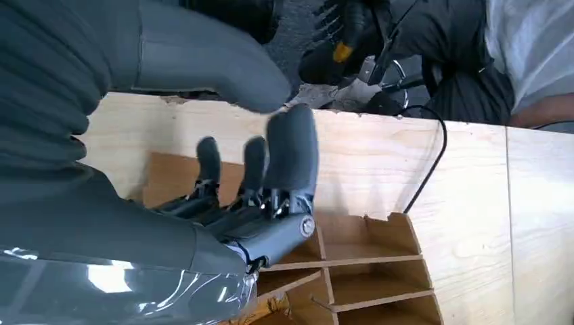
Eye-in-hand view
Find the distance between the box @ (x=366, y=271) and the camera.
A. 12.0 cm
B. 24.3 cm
B
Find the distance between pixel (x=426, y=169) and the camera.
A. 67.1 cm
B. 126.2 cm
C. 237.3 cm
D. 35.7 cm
D
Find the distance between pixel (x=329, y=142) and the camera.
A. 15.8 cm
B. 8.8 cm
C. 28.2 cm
C
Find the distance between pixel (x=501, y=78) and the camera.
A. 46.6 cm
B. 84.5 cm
B
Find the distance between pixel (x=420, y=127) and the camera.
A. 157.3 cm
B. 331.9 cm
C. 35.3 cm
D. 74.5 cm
C
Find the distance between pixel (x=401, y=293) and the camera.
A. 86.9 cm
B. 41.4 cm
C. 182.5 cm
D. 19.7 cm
D
